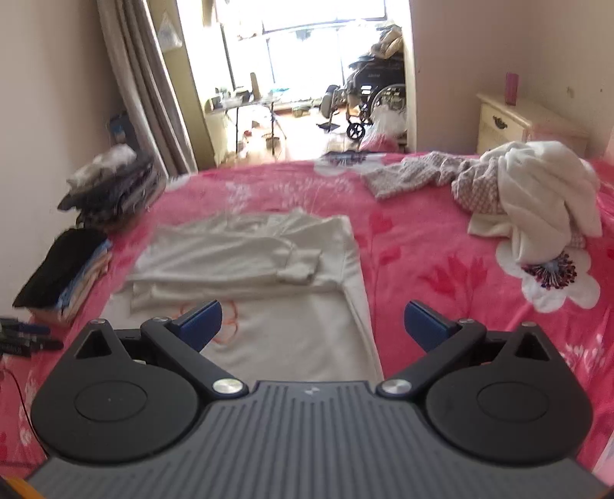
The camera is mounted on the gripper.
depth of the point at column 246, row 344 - 0.4 m
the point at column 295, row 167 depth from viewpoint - 0.8 m
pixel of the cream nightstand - column 510, row 123
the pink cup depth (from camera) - 1.0 m
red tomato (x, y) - not in the image
